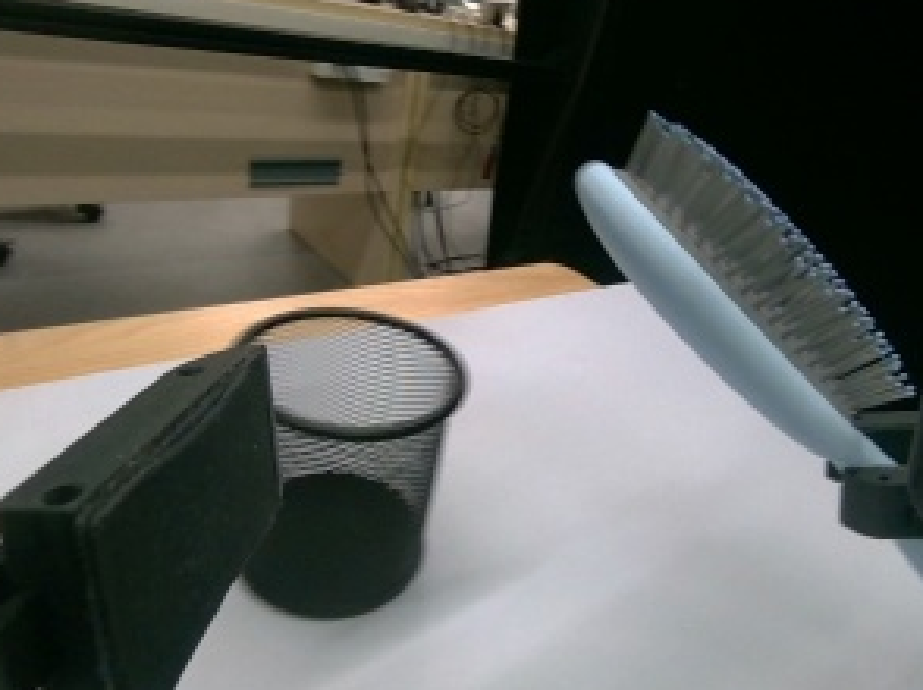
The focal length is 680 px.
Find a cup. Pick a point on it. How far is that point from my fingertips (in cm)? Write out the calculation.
Where the fingertips would meet: at (581, 368), depth ≈ 11.2 cm
Cup: at (368, 377), depth ≈ 30.0 cm
Forward = object depth - fingertip depth = 30.0 - 11.2 = 18.8 cm
Right of the fingertips ≈ -7.6 cm
Down from the fingertips ≈ 1.5 cm
Distance = √(forward² + right² + down²) = √(18.8² + (-7.6)² + 1.5²) = 20.3 cm
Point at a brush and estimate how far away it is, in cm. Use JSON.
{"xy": [714, 255], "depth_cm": 18.5}
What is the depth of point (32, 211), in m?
1.864
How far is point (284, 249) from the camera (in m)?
1.983
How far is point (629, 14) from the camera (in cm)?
139.9
